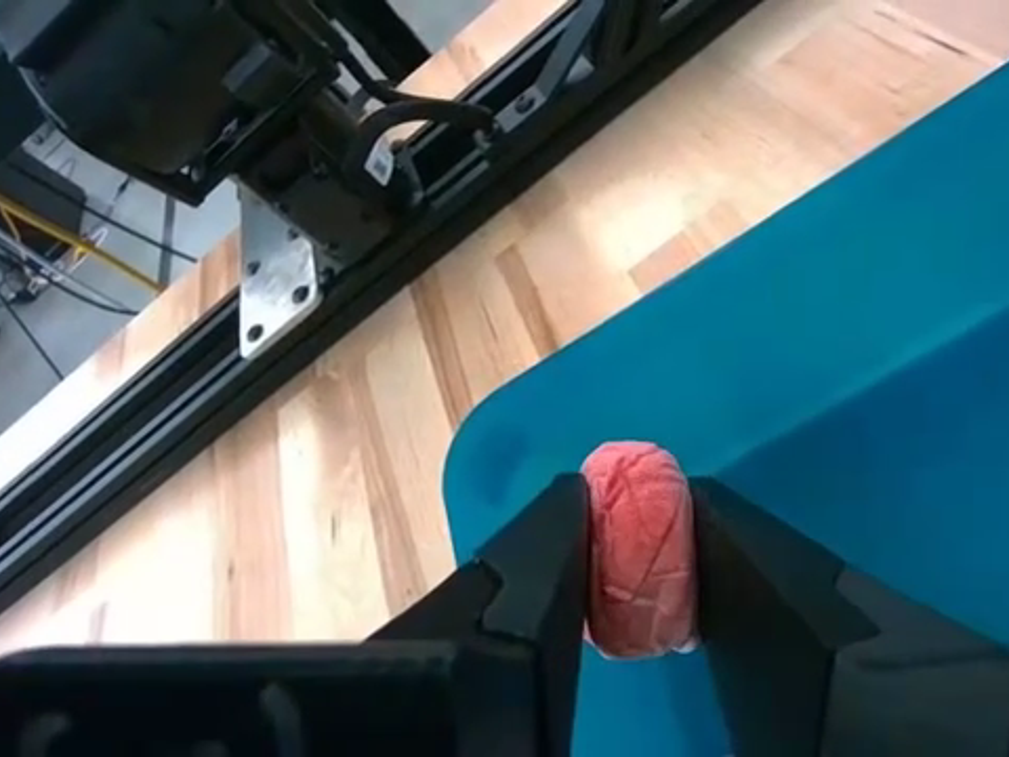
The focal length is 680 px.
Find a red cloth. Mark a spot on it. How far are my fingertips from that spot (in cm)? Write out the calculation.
Where the fingertips would meet: pixel (638, 504), depth ≈ 11.0 cm
Red cloth: pixel (642, 568), depth ≈ 9.3 cm
Forward = object depth - fingertip depth = 9.3 - 11.0 = -1.7 cm
Right of the fingertips ≈ -0.1 cm
Down from the fingertips ≈ 0.6 cm
Distance = √(forward² + right² + down²) = √((-1.7)² + (-0.1)² + 0.6²) = 1.8 cm
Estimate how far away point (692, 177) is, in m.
0.261
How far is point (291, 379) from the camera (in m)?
0.339
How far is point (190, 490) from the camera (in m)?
0.339
